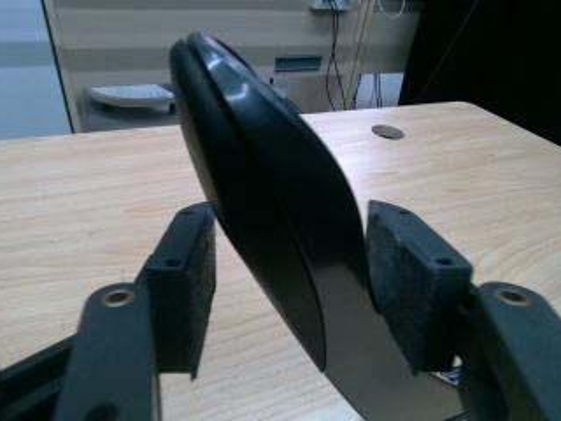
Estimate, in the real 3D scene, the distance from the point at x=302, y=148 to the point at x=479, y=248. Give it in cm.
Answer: 37.0 centimeters.
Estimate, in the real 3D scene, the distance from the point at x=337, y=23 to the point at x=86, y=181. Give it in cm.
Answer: 142.9 centimeters.
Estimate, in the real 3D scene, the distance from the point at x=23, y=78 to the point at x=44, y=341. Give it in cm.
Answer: 123.7 centimeters.
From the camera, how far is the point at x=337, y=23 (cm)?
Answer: 155.0 centimeters.
